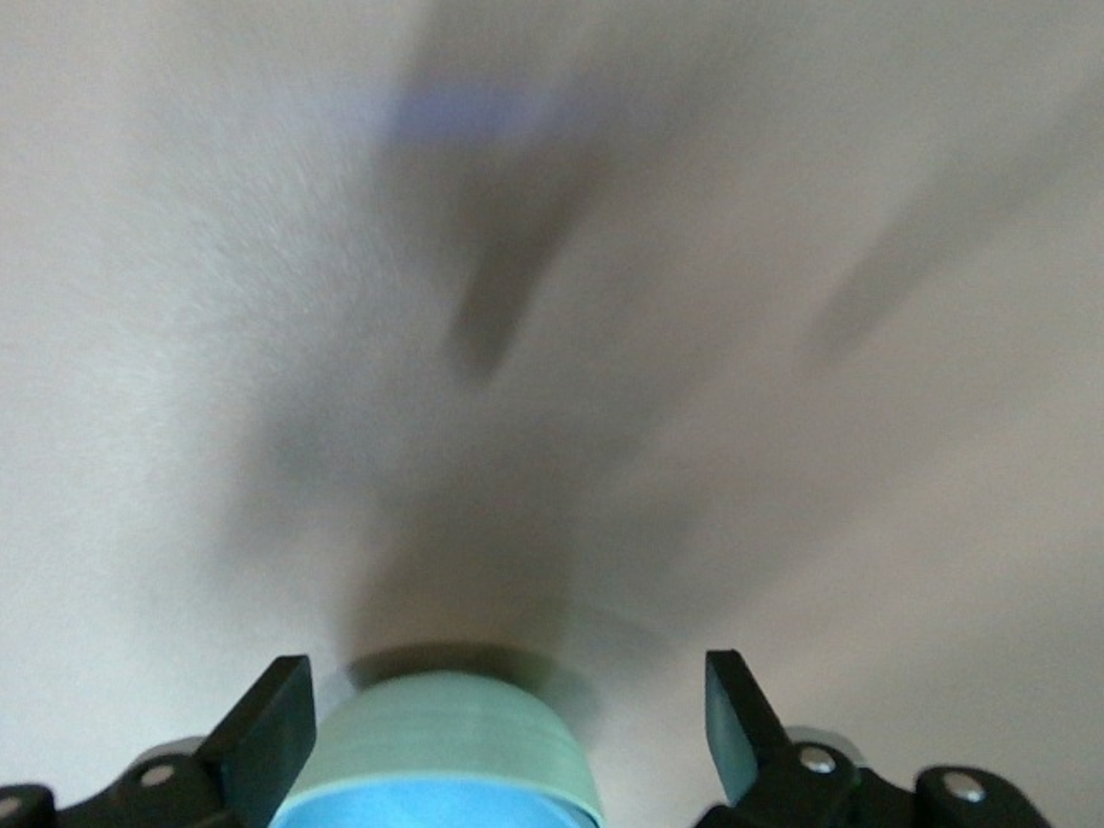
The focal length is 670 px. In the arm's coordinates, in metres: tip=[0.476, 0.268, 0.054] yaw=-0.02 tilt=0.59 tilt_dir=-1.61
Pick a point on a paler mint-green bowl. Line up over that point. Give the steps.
Paler mint-green bowl: at (432, 749)
Spot straight below the gripper: (520, 482)
Offset right in the image ≈ -0.033 m
Offset up in the image ≈ -0.090 m
Image right, in the arm's axes = (cos(yaw), sin(yaw)) = (cos(-0.02), sin(-0.02)) = (1.000, -0.020)
Image up, in the arm's axes = (-sin(yaw), cos(yaw)) = (0.020, 1.000)
Move = offset right × image right + offset up × image up = -0.033 × (1.000, -0.020) + (-0.090) × (0.020, 1.000) = (-0.035, -0.089) m
Target = tip + move = (0.476, 0.268) + (-0.035, -0.089) = (0.441, 0.179) m
Length of the move = √((-0.035)² + (-0.089)²) = 0.096 m
Lined up before moving (within 0.02 m)? 0.096 ≥ 0.02, so no
